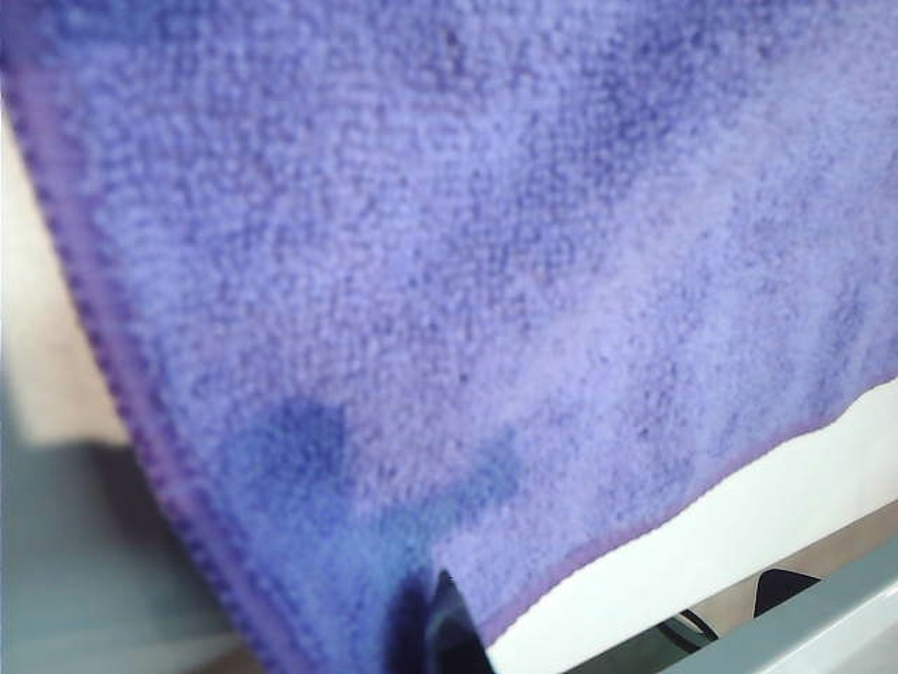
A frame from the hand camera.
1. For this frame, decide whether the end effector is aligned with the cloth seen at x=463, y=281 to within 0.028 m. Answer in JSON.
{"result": false}
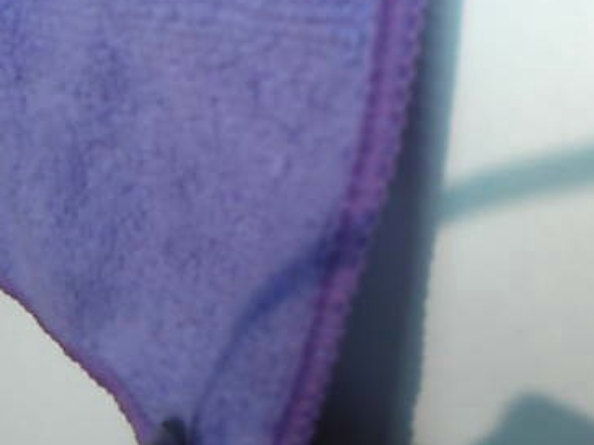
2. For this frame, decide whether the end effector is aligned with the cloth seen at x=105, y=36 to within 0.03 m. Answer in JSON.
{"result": false}
